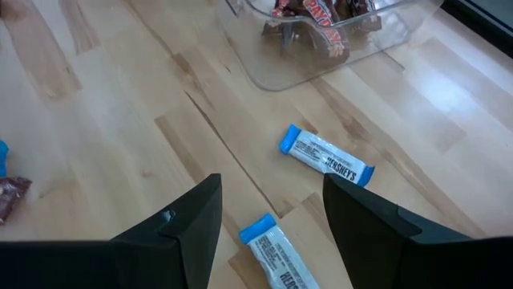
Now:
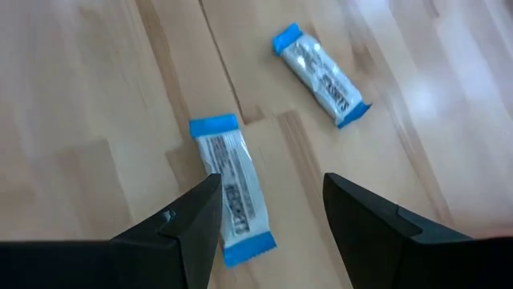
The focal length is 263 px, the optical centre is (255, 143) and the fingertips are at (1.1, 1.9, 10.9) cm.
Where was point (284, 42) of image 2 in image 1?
[289, 143]
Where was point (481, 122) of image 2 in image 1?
[479, 141]
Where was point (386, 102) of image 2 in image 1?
[387, 157]
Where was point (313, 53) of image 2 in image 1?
[313, 144]
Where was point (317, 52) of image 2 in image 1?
[316, 142]
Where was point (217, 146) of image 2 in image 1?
[264, 245]
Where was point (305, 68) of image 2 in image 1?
[311, 158]
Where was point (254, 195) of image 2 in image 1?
[304, 277]
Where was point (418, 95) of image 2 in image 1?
[412, 140]
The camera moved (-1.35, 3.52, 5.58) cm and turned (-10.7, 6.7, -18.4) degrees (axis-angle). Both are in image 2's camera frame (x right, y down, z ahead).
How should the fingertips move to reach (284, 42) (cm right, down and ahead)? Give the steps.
In image 1: (289, 143)
Lens distortion: small
Without the rotation = (289, 143) rotated by (10.7, -6.7, 18.4) degrees = (265, 100)
Shift in y = 100 − 42 = 58 px
Pixels from centre = 100 − 143 = -43 px
Depth = (focal length × move down − pixels from centre × move ahead) ÷ shift = (263 × 3.52 − (-43) × 5.58) ÷ 58 = (925.76 − (-239.94)) ÷ 58 = 1165.7 ÷ 58 = 20.1 cm
Right of the camera = (x − centre x) × depth ÷ focal length = (284 − 255) × 20.1 ÷ 263 = 2.2 cm
Down from the camera = (y − centre y) × depth ÷ focal length = (42 − 143) × 20.1 ÷ 263 = -7.7 cm
From the fingertips = (right, down, depth) − fingertips = (2.2, -7.7, 20.1) − (1.1, 1.9, 10.9) = (1.1, -9.6, 9.2) cm
Would the fingertips close on that exact spot? no
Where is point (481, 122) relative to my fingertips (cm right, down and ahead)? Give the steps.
In image 1: (479, 141)
Lens distortion: small
Without the rotation = (479, 141) rotated by (10.7, -6.7, 18.4) degrees = (428, 155)
Shift in x = 428 − 481 = -53 px
Pixels from centre = 428 − 255 = 173 px
Depth = (focal length × move right − pixels from centre × move ahead) ÷ shift = (263 × (-1.35) − 173 × 5.58) ÷ (-53) = (-355.05 − 965.34) ÷ (-53) = -1320.39 ÷ (-53) = 24.9 cm
Right of the camera ≈ 21.7 cm
Down from the camera ≈ -2.0 cm
From the fingertips = (right, down, depth) − fingertips = (21.7, -2.0, 24.9) − (1.1, 1.9, 10.9) = (20.6, -3.9, 14.0) cm
Would the fingertips close on that exact spot? no
